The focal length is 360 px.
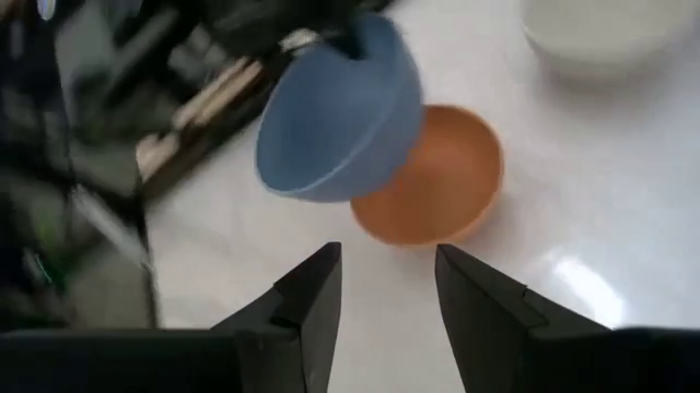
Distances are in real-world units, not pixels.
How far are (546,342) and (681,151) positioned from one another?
13.24 inches

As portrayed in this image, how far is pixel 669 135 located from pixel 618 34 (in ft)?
0.398

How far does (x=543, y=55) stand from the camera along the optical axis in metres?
0.347

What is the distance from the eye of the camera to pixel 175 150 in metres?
0.597

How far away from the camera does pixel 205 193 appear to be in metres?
0.550

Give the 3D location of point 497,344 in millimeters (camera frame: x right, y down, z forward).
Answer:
(27, 27, 68)

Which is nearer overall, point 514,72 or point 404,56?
point 404,56

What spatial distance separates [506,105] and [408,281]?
0.211 meters

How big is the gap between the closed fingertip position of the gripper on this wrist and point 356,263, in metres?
0.281

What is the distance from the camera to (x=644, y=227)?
278 mm

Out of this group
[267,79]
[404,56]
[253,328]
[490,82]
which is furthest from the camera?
[267,79]

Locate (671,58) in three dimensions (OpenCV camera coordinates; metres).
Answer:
(0.282, -0.128, 0.318)

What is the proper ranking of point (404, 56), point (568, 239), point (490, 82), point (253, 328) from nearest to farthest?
point (253, 328) → point (404, 56) → point (568, 239) → point (490, 82)

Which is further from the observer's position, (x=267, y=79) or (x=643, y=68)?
(x=267, y=79)

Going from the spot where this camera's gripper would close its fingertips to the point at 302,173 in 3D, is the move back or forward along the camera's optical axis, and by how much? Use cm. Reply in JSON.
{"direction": "forward", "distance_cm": 17.2}

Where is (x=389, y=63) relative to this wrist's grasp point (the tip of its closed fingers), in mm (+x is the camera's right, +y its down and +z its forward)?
(15, -123, 163)

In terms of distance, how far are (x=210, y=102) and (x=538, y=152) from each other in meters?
0.517

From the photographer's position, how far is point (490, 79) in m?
0.397

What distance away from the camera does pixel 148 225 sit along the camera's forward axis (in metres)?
0.583

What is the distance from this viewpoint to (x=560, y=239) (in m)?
0.301

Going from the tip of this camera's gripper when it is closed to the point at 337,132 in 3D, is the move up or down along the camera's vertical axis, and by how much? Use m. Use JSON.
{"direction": "up", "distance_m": 0.075}

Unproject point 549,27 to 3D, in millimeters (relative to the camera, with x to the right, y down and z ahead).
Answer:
(207, -185, 379)

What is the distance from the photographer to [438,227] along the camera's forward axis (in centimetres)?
34.8

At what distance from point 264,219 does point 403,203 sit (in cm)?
20.1

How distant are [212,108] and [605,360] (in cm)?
64.6

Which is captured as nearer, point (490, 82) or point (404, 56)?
point (404, 56)

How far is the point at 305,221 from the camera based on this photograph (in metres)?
0.441
